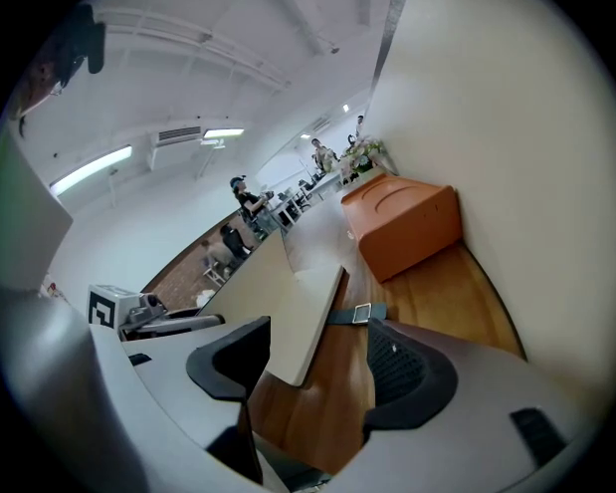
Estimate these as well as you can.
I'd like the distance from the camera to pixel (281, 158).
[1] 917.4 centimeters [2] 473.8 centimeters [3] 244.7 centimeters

2

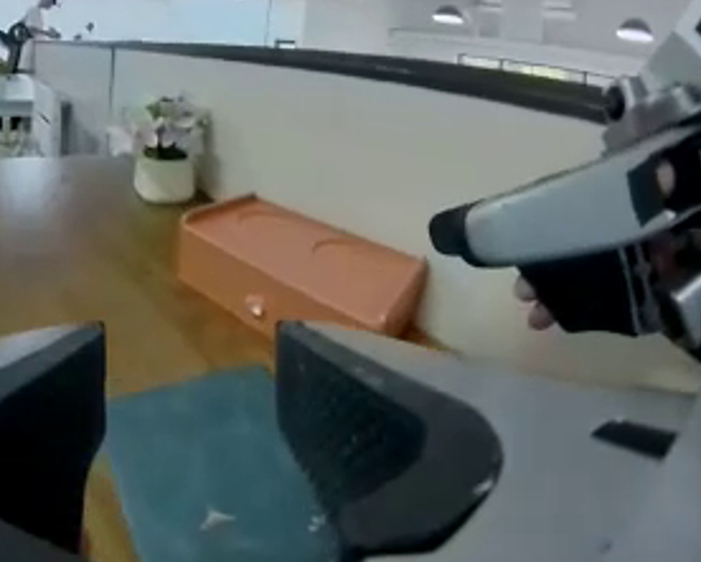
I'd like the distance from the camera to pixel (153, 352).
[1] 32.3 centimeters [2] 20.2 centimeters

1

